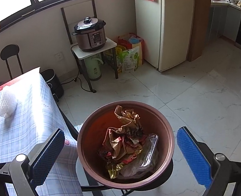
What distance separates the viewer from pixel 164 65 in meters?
1.483

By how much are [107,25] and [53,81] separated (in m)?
0.875

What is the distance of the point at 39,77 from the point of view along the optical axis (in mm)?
527

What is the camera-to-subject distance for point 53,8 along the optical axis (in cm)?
103.5

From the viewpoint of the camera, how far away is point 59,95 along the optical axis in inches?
56.39

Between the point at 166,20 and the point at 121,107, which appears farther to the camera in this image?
the point at 166,20

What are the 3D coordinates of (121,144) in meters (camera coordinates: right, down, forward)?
(0.003, 0.132, 0.377)

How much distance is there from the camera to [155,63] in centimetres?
154.2

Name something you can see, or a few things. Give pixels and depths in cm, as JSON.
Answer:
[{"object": "fridge", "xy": [165, 5], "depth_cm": 96.6}, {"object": "pressure cooker", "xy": [89, 34], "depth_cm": 105.3}, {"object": "brown trash bin", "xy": [84, 155], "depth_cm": 33.7}]

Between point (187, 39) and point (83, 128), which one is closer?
point (83, 128)

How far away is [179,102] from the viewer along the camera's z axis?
49.65 inches

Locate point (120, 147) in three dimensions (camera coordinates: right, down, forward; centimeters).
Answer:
(0.0, 13.9, 37.4)

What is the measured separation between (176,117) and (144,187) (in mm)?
815

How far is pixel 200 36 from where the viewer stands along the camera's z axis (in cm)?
143.1

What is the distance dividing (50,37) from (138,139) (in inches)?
53.14

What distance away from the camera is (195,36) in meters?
1.395

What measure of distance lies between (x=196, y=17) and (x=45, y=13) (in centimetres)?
161.5

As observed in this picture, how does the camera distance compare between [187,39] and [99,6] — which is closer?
[99,6]
